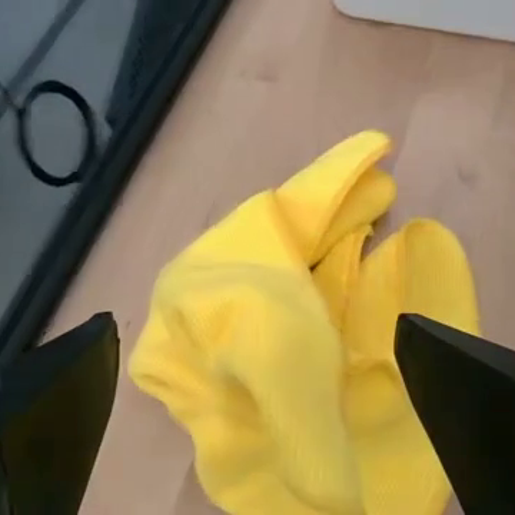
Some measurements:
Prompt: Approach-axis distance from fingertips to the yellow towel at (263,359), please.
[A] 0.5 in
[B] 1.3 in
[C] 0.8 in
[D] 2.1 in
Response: B

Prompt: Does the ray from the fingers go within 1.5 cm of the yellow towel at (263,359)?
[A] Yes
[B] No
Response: B

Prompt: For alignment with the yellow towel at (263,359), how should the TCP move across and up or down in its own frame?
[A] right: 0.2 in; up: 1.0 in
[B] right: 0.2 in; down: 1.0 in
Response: B

